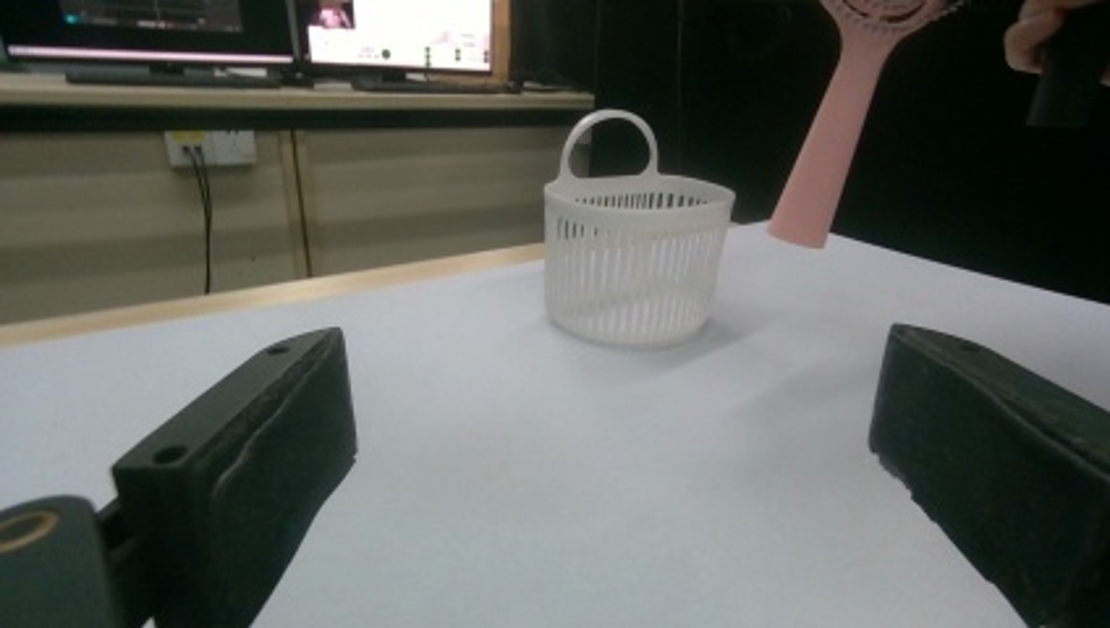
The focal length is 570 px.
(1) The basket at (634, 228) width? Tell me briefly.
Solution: Around 12.0 cm across.
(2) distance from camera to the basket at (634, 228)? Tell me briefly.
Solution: It's about 33.5 cm away.
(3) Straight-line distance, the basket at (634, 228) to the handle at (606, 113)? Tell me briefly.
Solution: Just about 10.5 cm.
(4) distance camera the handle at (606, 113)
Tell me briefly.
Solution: I'd estimate 39.1 cm.
